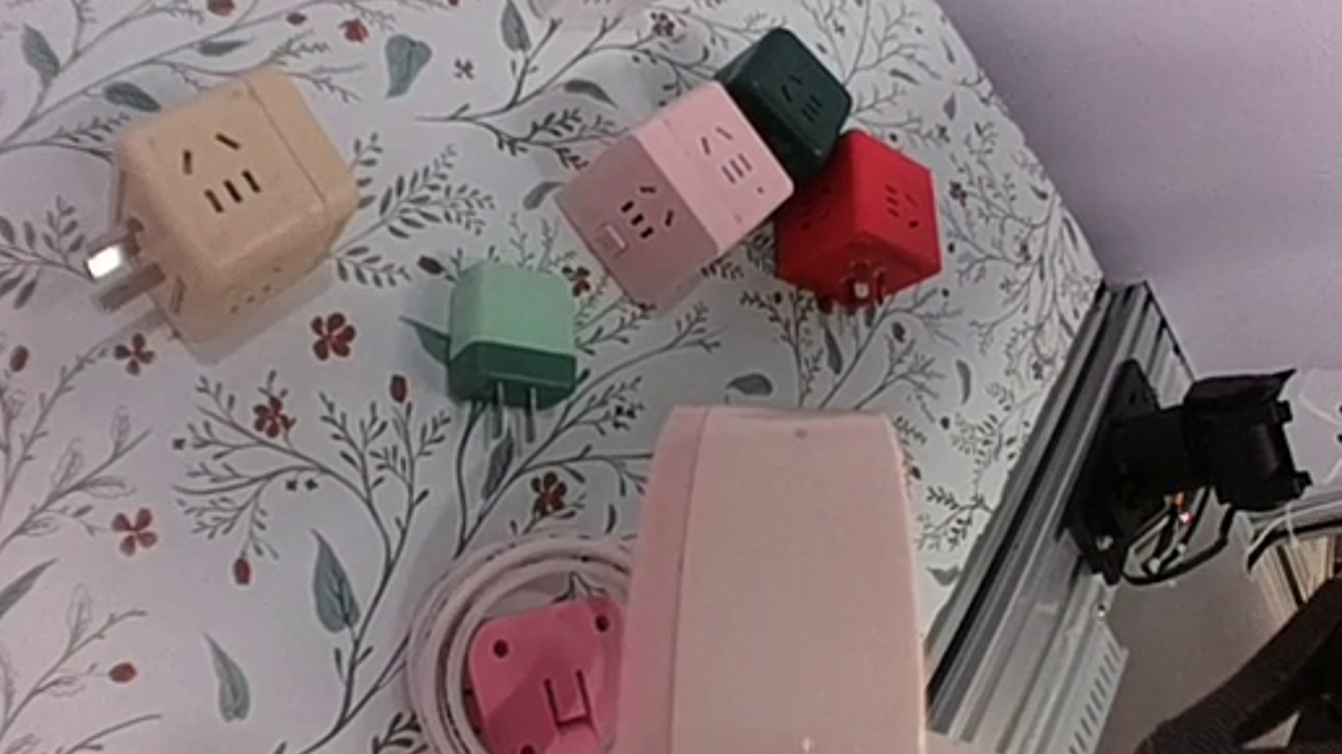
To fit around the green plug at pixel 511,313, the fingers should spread 4cm.
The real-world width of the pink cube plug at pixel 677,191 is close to 6cm.
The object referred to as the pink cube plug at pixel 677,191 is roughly 8cm long.
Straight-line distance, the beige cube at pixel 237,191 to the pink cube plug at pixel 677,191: 16cm.
